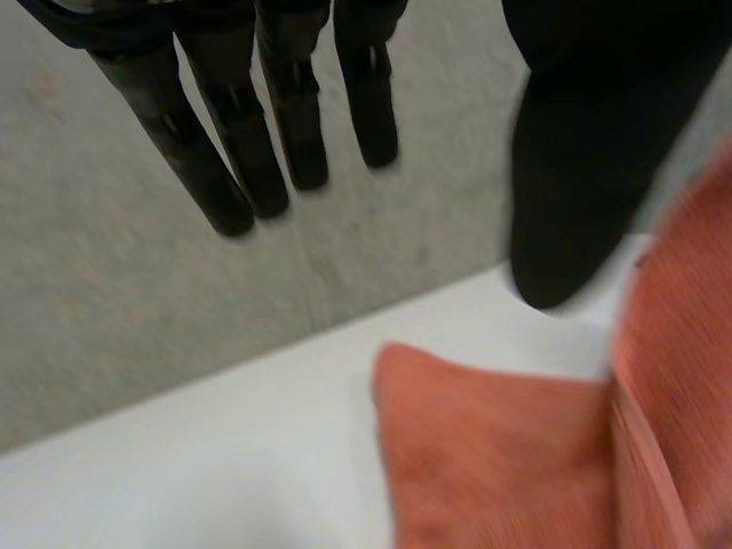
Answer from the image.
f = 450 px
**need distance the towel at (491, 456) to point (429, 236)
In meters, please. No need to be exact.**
0.47

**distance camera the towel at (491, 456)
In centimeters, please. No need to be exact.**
38

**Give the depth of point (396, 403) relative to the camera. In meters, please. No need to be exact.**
0.44

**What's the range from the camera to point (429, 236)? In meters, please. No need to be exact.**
0.79

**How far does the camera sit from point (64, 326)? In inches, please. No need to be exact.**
22

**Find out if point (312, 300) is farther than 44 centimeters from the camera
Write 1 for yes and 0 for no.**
1

